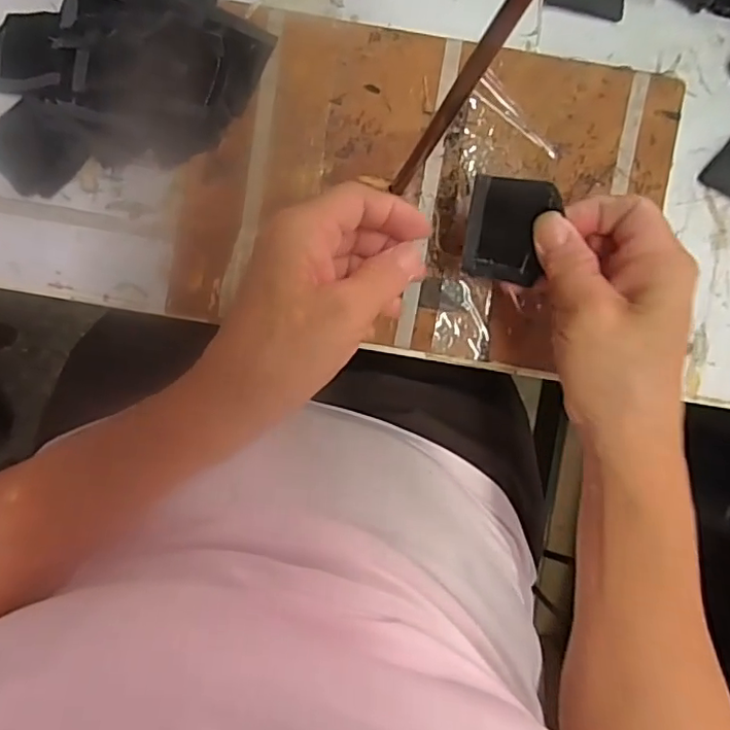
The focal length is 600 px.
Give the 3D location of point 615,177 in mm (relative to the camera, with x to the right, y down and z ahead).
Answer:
(142, -109, 344)

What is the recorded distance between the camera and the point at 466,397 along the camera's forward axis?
44.3cm

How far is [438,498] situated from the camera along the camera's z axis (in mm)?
348

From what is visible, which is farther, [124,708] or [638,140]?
[638,140]

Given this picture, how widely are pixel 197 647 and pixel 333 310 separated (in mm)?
121

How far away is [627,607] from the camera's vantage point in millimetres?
286

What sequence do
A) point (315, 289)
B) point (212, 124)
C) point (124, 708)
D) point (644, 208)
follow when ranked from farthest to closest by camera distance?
1. point (212, 124)
2. point (644, 208)
3. point (315, 289)
4. point (124, 708)

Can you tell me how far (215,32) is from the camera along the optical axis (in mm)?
298

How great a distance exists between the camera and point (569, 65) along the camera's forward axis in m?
0.334

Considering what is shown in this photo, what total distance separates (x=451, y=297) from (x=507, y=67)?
135mm

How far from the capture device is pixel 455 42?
1.067 ft

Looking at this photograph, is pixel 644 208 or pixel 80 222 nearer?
pixel 644 208

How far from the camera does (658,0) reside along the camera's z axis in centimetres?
34.5

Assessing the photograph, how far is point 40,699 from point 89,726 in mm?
18

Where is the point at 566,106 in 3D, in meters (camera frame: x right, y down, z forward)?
(0.114, -0.149, 0.337)

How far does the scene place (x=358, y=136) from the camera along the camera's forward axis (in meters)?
0.328

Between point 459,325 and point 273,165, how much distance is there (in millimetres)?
142

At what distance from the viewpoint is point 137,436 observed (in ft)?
0.735

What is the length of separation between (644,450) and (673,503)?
28mm

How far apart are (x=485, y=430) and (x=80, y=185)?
31.4 cm

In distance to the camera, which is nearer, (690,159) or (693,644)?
(693,644)

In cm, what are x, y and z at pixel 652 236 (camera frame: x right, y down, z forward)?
(12.2, -5.7, 26.2)

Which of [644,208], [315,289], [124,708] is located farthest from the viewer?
[644,208]
